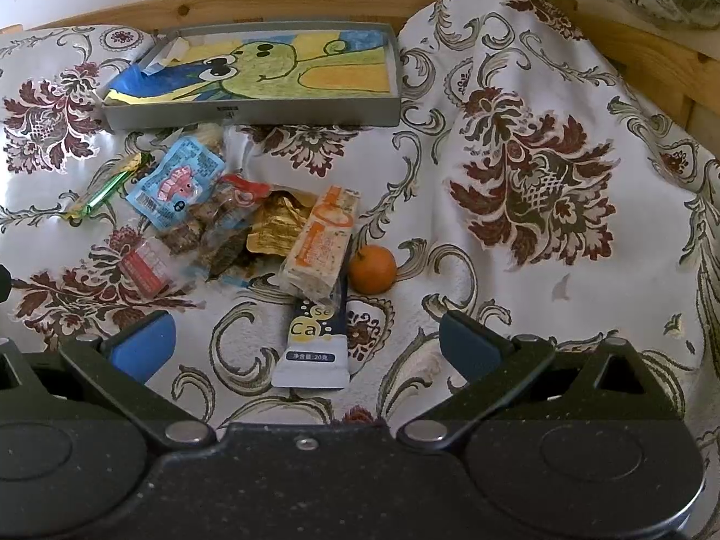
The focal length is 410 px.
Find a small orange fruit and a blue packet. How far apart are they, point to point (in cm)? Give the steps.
Small orange fruit: at (371, 267), depth: about 28.5 cm
Blue packet: at (186, 175), depth: about 37.6 cm
Offset in the image plane: about 17.6 cm
Depth offset = 37.6 - 28.5 = 9.1 cm
Total distance = sqrt(offset in the image plane^2 + depth offset^2) = sqrt(17.6^2 + 9.1^2) = 19.8 cm
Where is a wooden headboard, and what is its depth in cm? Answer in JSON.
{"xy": [640, 49], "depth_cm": 36.2}
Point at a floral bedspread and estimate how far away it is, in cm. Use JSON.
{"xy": [531, 197], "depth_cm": 27.3}
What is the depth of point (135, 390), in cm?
6.7
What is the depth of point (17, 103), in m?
0.426
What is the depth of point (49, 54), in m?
0.474
